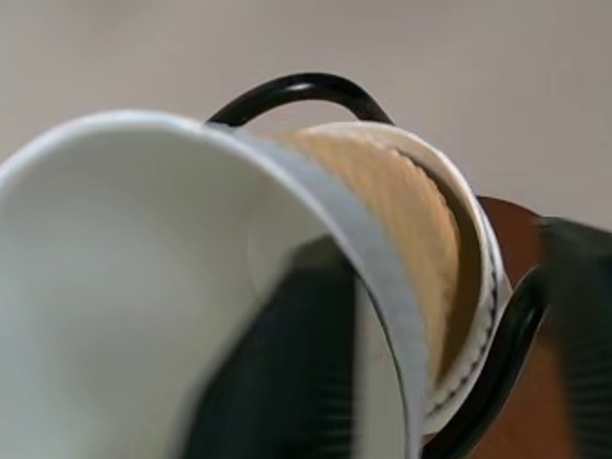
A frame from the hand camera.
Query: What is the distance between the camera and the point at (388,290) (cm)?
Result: 9 cm.
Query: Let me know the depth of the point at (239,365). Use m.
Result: 0.08 m.
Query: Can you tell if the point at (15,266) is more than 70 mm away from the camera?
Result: Yes.
